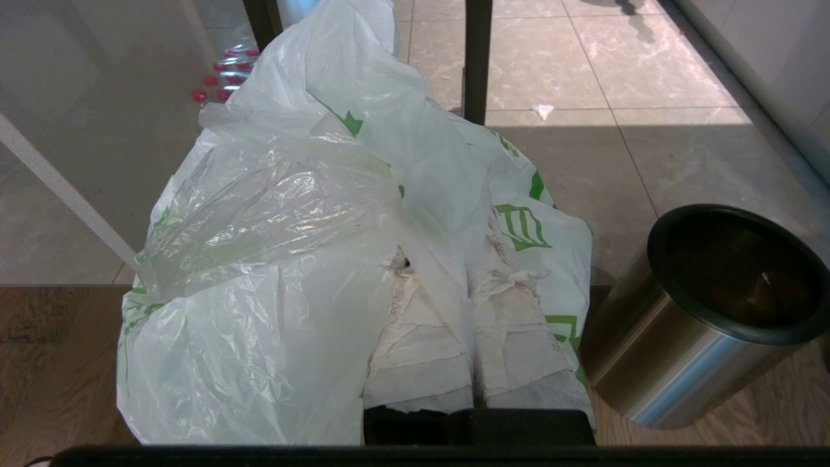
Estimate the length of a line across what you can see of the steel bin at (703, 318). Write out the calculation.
Physical size ≈ 22.4 cm
Opposite edges: (648, 237), (748, 382)
Size in the image = √((748 − 648)² + (382 − 237)²) = 176 px
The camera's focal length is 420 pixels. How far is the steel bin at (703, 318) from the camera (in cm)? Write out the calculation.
Depth = focal length × physical size / size in the image = 420 × 22.4 / 176 = 53.5 cm
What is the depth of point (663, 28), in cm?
157.3
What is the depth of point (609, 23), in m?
1.61
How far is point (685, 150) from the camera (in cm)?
112.4
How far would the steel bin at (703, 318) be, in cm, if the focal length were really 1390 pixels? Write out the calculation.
Depth = focal length × physical size / size in the image = 1390 × 22.4 / 176 = 176.9 cm
